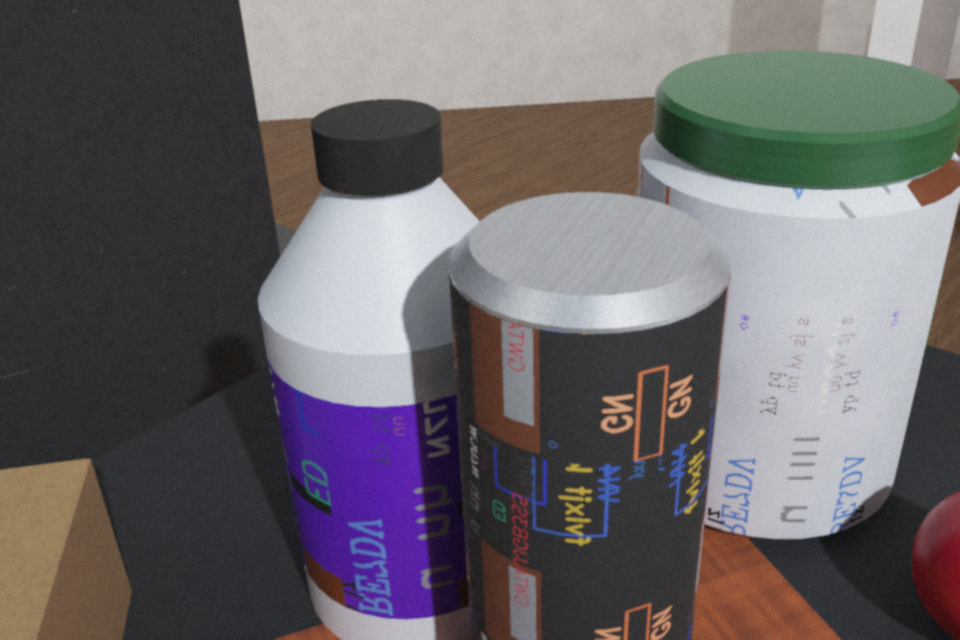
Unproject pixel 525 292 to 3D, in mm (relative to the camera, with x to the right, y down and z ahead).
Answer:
(8, -5, 162)

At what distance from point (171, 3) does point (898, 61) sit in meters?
1.909

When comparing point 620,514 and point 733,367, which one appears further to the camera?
point 733,367

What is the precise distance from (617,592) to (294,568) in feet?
0.448

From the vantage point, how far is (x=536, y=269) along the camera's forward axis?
0.168m

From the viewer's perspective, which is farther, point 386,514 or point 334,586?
point 334,586

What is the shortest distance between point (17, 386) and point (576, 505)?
51.1 cm

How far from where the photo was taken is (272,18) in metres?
3.438

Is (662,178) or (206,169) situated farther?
(206,169)

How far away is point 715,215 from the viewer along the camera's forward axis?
246 millimetres

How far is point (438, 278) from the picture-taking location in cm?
21.6

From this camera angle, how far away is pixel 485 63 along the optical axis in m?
3.579

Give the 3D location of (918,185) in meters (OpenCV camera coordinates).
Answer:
(0.111, -0.034, 0.239)

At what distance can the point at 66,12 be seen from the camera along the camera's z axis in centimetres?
53.9

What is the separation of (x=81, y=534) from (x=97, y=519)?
0.050ft

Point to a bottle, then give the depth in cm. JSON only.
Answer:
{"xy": [374, 377], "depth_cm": 21.4}

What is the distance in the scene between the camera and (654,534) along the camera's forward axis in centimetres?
18.3

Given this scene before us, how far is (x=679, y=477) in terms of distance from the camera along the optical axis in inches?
7.08
